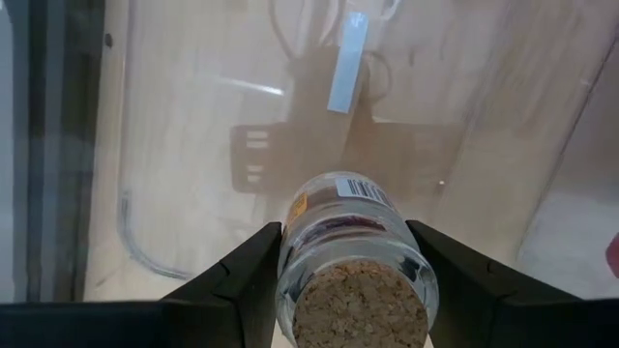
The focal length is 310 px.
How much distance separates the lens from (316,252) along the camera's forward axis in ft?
0.229

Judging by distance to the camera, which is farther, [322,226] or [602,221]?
[602,221]

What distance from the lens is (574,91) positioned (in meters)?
0.124

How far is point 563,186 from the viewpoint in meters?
0.133

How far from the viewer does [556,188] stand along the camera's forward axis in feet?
0.439

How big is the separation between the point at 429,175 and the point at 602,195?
0.074m

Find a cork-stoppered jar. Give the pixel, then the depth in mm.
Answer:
(353,227), 75 mm

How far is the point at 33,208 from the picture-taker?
5.36 inches

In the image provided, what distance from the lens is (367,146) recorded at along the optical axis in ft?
0.440

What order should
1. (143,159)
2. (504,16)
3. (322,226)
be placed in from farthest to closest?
(143,159) > (504,16) > (322,226)

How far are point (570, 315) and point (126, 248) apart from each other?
171mm

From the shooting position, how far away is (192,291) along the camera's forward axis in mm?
61

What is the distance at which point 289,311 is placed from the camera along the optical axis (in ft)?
0.223

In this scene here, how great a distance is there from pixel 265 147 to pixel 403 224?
72 mm

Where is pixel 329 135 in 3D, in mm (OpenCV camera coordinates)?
(7, -18, 134)

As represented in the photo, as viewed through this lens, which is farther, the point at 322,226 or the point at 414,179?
the point at 414,179

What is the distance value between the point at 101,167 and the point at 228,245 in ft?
0.226

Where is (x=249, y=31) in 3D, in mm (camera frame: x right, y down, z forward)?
(-25, -58, 124)
